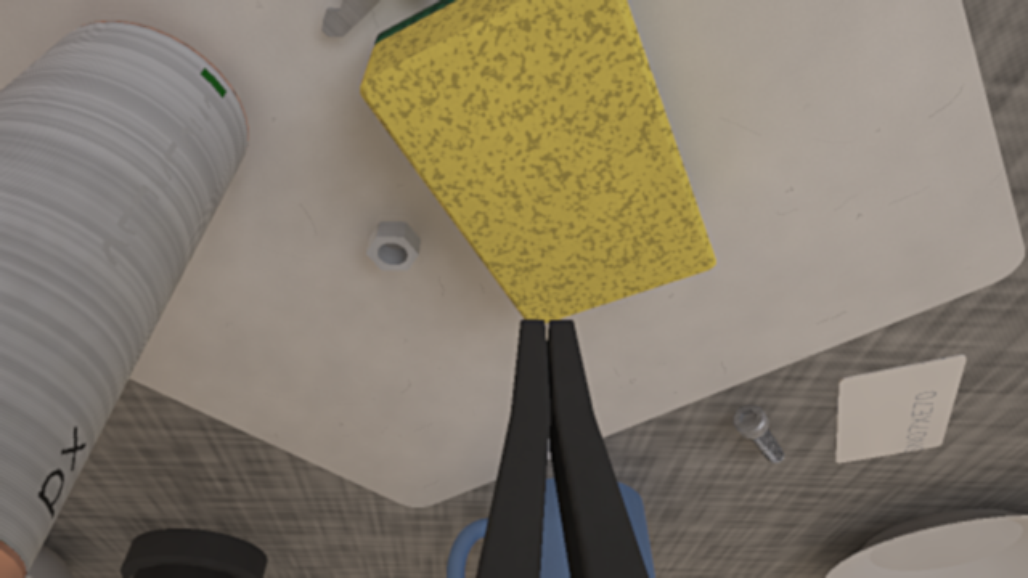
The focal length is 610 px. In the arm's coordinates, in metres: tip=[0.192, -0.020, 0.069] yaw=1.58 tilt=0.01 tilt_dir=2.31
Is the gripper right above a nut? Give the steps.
Nut: at (389, 254)
Where the gripper would land: (534, 182)
Offset right in the image ~ -0.049 m
Offset up in the image ~ -0.053 m
Image right, in the arm's axes = (cos(yaw), sin(yaw)) = (cos(1.58), sin(1.58)) = (-0.009, 1.000)
Image up, in the arm's axes = (-sin(yaw), cos(yaw)) = (-1.000, -0.009)
Move = offset right * image right + offset up * image up = -0.049 * (-0.009, 1.000) + (-0.053) * (-1.000, -0.009) = (0.053, -0.049) m
New position = tip + move = (0.192, -0.020) + (0.053, -0.049) = (0.245, -0.069) m
Distance to move = sqrt(0.053**2 + (-0.049)**2) = 0.072 m
Lined up (within 0.02 m)? 0.072 >= 0.02, so no
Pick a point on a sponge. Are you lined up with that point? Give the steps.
Sponge: at (543, 146)
Where the gripper would land: (534, 182)
Offset right in the image ~ 0.002 m
Offset up in the image ~ 0.011 m
Image right, in the arm's axes = (cos(yaw), sin(yaw)) = (cos(1.58), sin(1.58)) = (-0.009, 1.000)
Image up, in the arm's axes = (-sin(yaw), cos(yaw)) = (-1.000, -0.009)
Move = offset right * image right + offset up * image up = 0.002 * (-0.009, 1.000) + 0.011 * (-1.000, -0.009) = (-0.011, 0.002) m
New position = tip + move = (0.192, -0.020) + (-0.011, 0.002) = (0.181, -0.018) m
Distance to move = sqrt((-0.011)**2 + 0.002**2) = 0.011 m
Lined up (within 0.02 m)? 0.011 < 0.02, so yes
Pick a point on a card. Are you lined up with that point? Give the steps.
Card: at (897, 408)
Where the gripper would land: (534, 182)
Offset right in the image ~ 0.189 m
Offset up in the image ~ -0.159 m
Image right, in the arm's axes = (cos(yaw), sin(yaw)) = (cos(1.58), sin(1.58)) = (-0.009, 1.000)
Image up, in the arm's axes = (-sin(yaw), cos(yaw)) = (-1.000, -0.009)
Move = offset right * image right + offset up * image up = 0.189 * (-0.009, 1.000) + (-0.159) * (-1.000, -0.009) = (0.157, 0.190) m
New position = tip + move = (0.192, -0.020) + (0.157, 0.190) = (0.349, 0.170) m
Distance to move = sqrt(0.157**2 + 0.190**2) = 0.246 m
Lined up (within 0.02 m)? 0.246 >= 0.02, so no
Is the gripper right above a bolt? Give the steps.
Bolt: at (757, 429)
Where the gripper would land: (534, 182)
Offset right in the image ~ 0.113 m
Offset up in the image ~ -0.155 m
Image right, in the arm's axes = (cos(yaw), sin(yaw)) = (cos(1.58), sin(1.58)) = (-0.009, 1.000)
Image up, in the arm's axes = (-sin(yaw), cos(yaw)) = (-1.000, -0.009)
Move = offset right * image right + offset up * image up = 0.113 * (-0.009, 1.000) + (-0.155) * (-1.000, -0.009) = (0.154, 0.114) m
New position = tip + move = (0.192, -0.020) + (0.154, 0.114) = (0.346, 0.094) m
Distance to move = sqrt(0.154**2 + 0.114**2) = 0.192 m
Lined up (within 0.02 m)? 0.192 >= 0.02, so no
